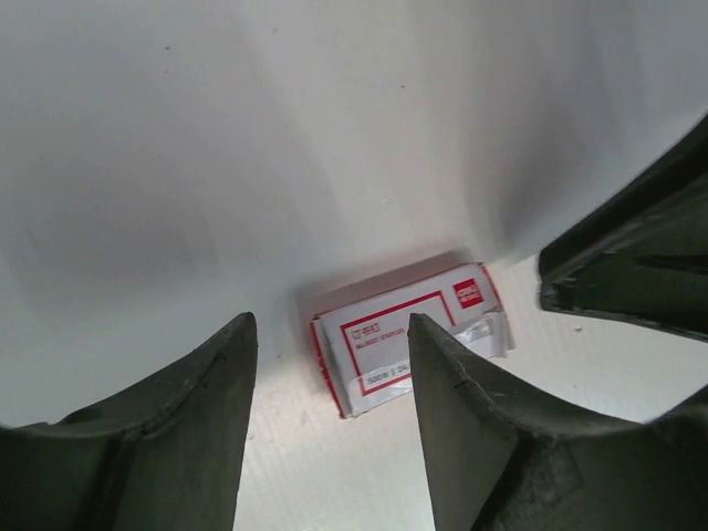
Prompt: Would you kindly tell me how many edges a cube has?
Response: 12 edges

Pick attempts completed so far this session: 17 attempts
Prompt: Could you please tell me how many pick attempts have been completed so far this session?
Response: 17 attempts

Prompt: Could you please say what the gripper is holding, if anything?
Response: Nothing, its fingers look open

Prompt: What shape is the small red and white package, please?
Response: It is a rectangular block shape.

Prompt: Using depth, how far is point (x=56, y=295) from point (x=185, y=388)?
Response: 8.8 cm.

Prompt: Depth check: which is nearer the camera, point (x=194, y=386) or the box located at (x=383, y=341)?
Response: Point (x=194, y=386).

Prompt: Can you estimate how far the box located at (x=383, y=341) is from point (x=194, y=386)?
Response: 9.2 cm.

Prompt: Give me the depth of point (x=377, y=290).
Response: 18.7 cm.

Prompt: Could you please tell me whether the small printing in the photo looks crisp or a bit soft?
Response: A bit soft

